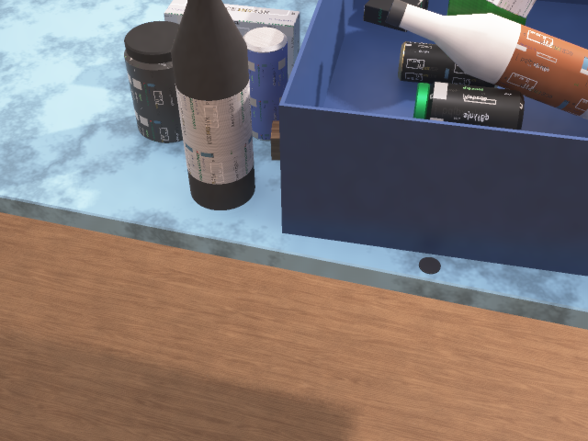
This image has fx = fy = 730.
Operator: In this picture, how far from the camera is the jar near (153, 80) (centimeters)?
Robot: 84.3 cm
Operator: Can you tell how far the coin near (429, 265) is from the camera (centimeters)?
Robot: 76.0 cm
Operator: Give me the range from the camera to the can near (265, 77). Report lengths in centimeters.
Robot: 84.7 cm
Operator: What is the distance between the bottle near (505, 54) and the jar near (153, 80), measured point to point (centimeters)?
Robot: 41.1 cm
